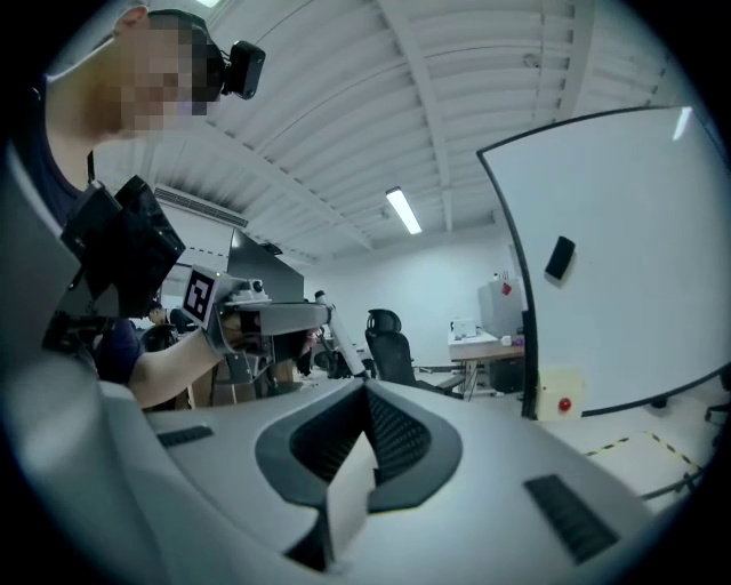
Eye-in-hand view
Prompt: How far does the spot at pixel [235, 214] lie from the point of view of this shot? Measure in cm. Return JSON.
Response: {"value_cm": 204}

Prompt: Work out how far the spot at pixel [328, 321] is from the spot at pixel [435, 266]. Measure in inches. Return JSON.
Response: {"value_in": 132}

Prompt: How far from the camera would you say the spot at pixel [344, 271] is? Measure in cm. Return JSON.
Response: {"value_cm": 415}

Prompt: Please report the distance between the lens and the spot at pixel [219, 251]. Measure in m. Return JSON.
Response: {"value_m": 3.40}

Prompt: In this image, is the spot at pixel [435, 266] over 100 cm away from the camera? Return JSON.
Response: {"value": true}

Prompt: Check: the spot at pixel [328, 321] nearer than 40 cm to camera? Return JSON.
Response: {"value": true}

